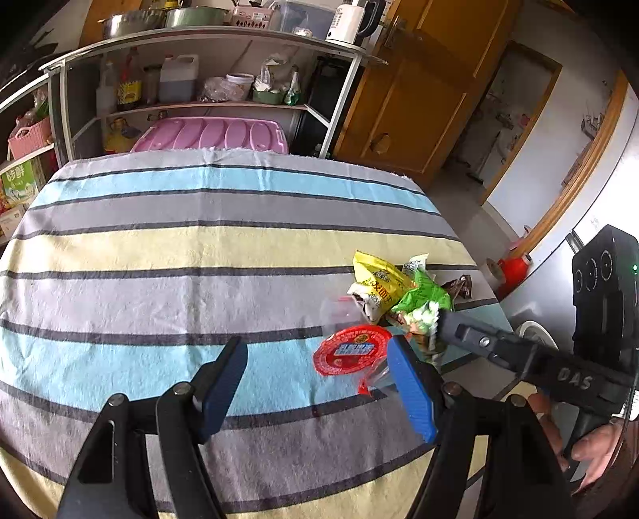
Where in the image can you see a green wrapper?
(423,298)

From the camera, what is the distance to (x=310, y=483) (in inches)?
3.89

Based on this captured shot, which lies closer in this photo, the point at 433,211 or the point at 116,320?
the point at 116,320

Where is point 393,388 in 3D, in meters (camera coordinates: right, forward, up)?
(0.053, 0.149, -0.078)

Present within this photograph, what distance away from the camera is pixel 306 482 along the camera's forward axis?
0.10 metres

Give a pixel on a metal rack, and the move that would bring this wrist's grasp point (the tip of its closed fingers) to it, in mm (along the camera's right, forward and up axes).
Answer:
(207, 105), offset (-451, 645, 737)

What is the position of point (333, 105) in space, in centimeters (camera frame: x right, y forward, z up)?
(7.8, 89.9, 74.5)

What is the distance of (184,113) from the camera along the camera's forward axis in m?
0.78

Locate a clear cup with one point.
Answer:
[340,313]

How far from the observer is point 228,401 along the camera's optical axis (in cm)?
8.1

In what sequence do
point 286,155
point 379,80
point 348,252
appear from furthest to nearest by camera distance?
point 379,80
point 286,155
point 348,252

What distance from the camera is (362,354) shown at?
5.36 inches

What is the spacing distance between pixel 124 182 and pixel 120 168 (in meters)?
0.04

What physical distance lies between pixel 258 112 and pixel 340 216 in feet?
3.25

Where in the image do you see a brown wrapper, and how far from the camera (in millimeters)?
[459, 286], 211 millimeters

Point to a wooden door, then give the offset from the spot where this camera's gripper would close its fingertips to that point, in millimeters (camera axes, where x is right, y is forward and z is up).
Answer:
(419, 100), offset (510, 772, 888)

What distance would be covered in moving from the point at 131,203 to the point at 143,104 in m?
0.96

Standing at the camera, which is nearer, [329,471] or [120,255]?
[329,471]

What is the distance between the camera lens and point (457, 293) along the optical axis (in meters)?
0.20

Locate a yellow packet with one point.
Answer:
(380, 280)

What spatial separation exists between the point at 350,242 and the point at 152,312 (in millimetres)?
177

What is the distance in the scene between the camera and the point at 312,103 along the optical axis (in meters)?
0.96

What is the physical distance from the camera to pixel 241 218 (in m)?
0.21
